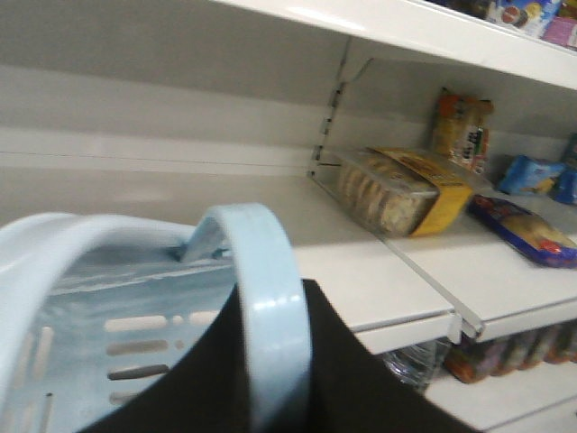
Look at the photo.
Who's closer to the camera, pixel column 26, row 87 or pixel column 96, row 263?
Closer: pixel column 96, row 263
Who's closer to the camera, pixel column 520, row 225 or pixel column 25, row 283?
Closer: pixel column 25, row 283
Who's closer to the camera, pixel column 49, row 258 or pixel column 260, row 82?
Closer: pixel column 49, row 258
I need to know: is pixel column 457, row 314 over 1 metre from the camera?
nope
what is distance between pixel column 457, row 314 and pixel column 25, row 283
I get 0.537 metres.
